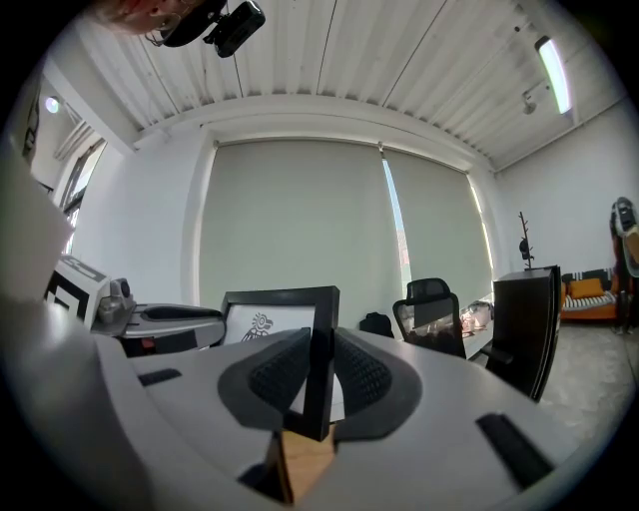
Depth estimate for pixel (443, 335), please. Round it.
The camera is 0.9 metres from pixel (443, 335).
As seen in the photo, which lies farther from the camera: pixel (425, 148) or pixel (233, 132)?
Pixel (425, 148) is further away.
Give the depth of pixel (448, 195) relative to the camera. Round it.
Looks like 1.6 metres.
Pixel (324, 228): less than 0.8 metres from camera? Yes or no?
No
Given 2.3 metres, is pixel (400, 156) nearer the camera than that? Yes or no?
Yes
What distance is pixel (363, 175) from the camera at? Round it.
The depth is 1.4 metres.
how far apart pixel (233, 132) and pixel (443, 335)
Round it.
It's about 2.6 metres.
